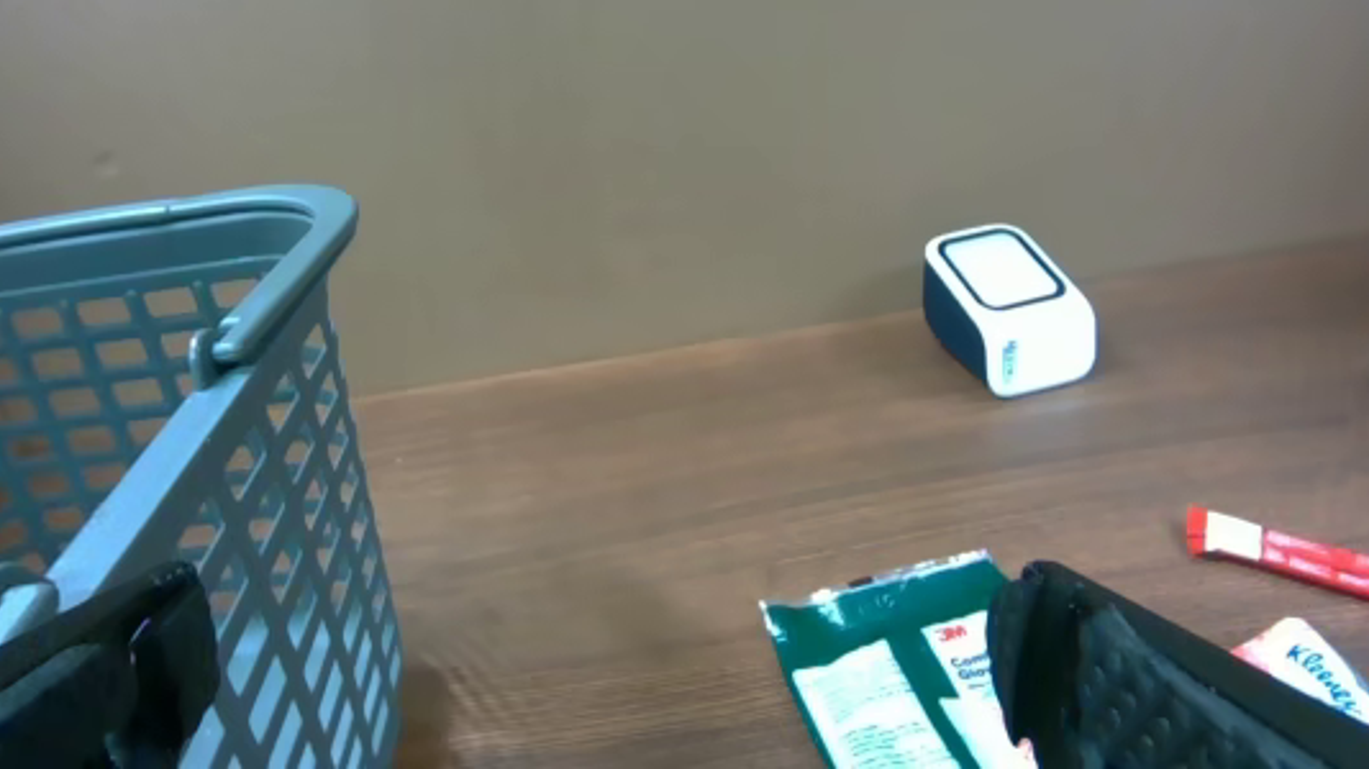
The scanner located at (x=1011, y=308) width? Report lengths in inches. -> 4.0 inches wide.
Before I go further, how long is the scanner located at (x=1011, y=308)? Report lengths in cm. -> I make the scanner located at (x=1011, y=308) about 14.9 centimeters.
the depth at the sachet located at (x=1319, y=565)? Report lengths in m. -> Close to 0.435 meters.
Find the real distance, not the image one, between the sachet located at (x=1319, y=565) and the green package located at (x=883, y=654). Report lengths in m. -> About 0.239 meters.
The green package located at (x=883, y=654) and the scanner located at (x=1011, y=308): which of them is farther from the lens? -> The scanner is further away.
